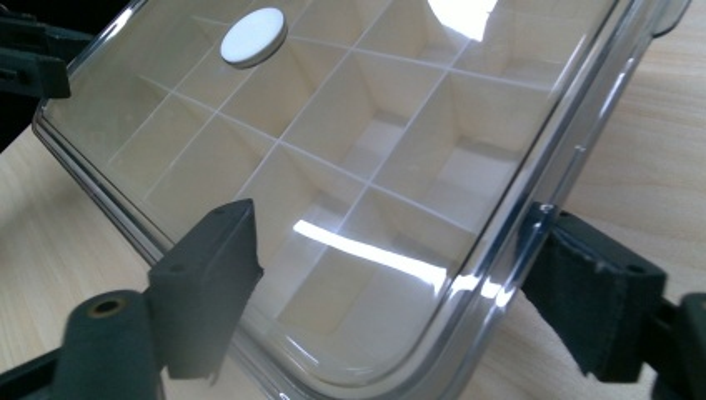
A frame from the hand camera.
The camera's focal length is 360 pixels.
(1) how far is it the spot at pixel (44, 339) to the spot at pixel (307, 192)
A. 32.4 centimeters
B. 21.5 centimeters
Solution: B
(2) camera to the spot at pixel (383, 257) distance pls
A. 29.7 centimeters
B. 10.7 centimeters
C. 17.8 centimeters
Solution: C
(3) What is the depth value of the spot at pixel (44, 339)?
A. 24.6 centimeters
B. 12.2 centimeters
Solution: A
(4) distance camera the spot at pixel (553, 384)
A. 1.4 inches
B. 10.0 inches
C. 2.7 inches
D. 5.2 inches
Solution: D
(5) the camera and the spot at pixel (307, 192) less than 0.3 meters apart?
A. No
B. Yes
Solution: B
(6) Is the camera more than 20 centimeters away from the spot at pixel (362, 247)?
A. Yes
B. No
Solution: B
